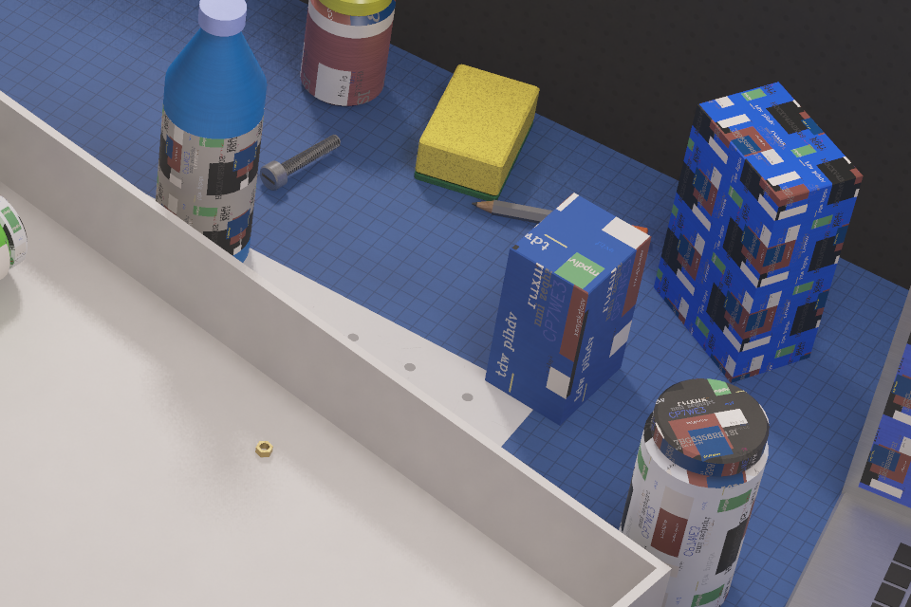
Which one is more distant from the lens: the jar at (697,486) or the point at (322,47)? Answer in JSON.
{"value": "point at (322,47)"}
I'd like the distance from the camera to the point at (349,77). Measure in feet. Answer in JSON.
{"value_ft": 7.0}
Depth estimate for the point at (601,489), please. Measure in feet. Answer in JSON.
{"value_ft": 6.3}
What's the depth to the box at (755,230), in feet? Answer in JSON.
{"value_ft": 6.4}
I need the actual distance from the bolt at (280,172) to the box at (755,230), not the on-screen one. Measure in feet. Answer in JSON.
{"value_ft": 1.2}
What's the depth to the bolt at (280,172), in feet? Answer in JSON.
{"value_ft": 6.8}
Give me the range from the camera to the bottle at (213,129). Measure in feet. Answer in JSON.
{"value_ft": 6.3}
